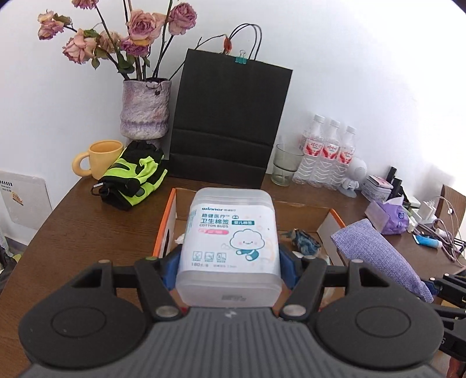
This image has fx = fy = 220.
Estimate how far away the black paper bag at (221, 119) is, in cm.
52.4
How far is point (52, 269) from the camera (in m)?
0.24
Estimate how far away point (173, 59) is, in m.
0.49
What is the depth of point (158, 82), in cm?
43.7
